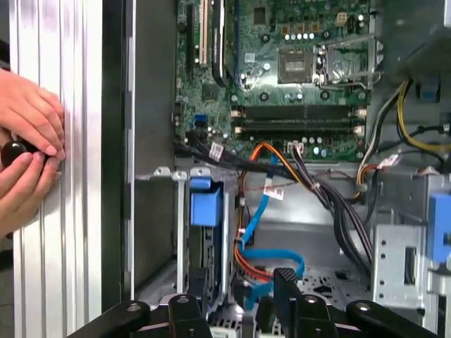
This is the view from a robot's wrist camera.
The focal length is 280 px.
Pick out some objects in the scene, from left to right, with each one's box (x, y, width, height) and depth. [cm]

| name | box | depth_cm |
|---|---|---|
| green motherboard | [173, 0, 198, 161] | 35.5 |
| blue plastic latch | [190, 177, 33, 50] | 23.5 |
| black ram module | [244, 106, 109, 14] | 33.8 |
| yellow cable | [397, 80, 54, 71] | 31.1 |
| blue plastic latch | [418, 76, 22, 27] | 33.3 |
| blue plastic latch | [427, 194, 24, 69] | 19.0 |

